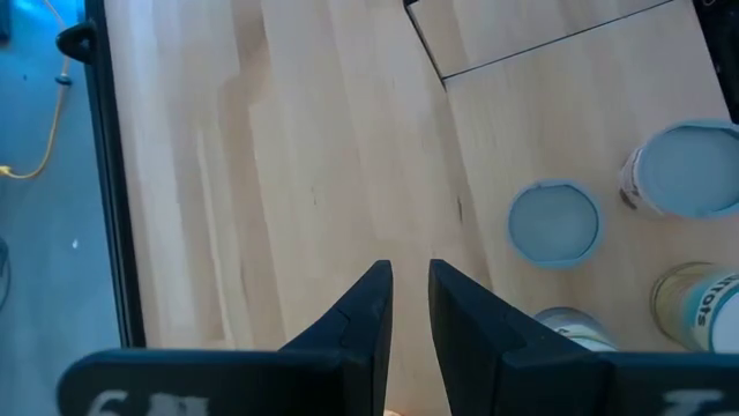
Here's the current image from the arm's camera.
Input: Does the camera see point x=646, y=43 at a greater distance than point x=319, y=123? (Y/N)
Output: N.
Input: Is point x=445, y=82 more distant from the camera than 30 inches? (Y/N)
Output: N.
Input: Can you tell me which is farther away, point x=230, y=291 or point x=592, y=72? Answer in a sentence.
Output: Point x=230, y=291 is more distant.
Input: How far away from the viewer does point x=570, y=238 sit? Round it. Tell me briefly.
Output: About 11 inches.
